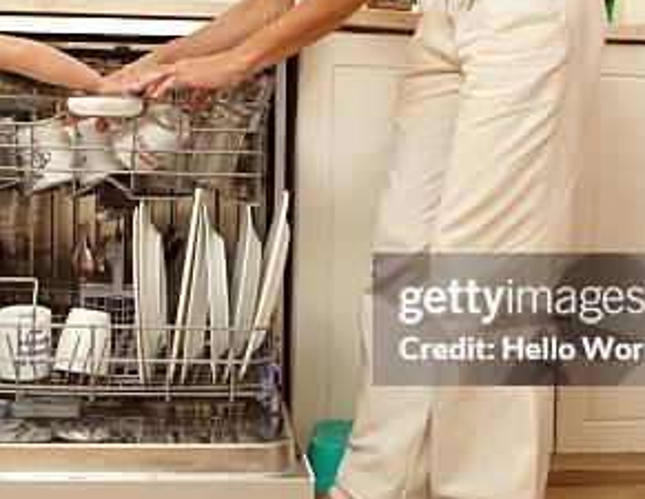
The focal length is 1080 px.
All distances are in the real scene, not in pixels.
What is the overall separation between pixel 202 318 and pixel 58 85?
17.0 inches

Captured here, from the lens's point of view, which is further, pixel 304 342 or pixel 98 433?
pixel 304 342

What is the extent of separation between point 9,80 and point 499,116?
798mm

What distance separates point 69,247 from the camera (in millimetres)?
1994

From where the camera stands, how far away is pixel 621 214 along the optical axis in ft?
7.03

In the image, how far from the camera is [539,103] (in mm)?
1647

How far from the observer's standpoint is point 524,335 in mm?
1770

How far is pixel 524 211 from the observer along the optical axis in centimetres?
167

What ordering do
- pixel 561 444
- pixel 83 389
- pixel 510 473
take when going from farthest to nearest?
pixel 561 444
pixel 510 473
pixel 83 389

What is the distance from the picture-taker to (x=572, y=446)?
2164mm

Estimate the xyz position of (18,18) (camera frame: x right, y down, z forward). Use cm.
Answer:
(-52, -40, 181)

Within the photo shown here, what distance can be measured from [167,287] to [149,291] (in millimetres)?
185

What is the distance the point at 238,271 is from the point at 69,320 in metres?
0.27

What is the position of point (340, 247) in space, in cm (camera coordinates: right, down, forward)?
(3, -1, 199)

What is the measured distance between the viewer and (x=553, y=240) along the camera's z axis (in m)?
1.69

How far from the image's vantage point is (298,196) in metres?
1.97

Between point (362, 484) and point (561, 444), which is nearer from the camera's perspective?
point (362, 484)

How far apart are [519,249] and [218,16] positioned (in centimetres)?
65

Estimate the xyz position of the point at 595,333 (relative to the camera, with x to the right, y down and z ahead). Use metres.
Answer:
(0.55, 0.17, 2.29)

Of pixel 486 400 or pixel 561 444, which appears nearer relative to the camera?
pixel 486 400

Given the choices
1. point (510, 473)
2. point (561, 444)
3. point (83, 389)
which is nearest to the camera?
point (83, 389)

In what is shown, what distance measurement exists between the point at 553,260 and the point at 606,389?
0.57 m

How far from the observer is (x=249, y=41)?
162 centimetres
